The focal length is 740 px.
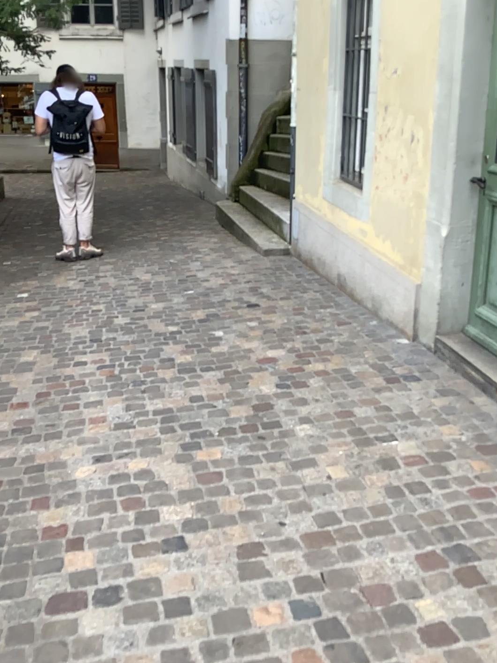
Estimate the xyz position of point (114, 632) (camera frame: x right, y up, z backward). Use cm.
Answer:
(-37, -82, -206)

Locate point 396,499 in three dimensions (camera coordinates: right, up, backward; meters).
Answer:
(0.52, -0.59, -2.64)

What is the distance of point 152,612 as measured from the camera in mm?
2135

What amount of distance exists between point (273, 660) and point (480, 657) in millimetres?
523

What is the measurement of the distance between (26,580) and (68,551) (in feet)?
0.55

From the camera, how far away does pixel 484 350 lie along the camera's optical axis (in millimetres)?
3834

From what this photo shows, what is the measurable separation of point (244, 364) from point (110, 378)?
71 cm

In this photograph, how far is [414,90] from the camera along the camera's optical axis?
4.05 meters

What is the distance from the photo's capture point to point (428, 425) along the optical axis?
10.5 ft

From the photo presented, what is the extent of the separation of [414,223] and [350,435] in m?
1.51

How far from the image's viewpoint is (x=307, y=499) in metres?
2.67

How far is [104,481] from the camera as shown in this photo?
9.44 ft

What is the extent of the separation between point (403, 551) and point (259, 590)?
48cm

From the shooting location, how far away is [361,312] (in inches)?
189

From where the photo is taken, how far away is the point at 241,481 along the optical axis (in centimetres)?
282

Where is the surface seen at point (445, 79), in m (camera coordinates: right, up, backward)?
(0.99, 1.27, -3.69)

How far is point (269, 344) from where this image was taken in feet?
14.0
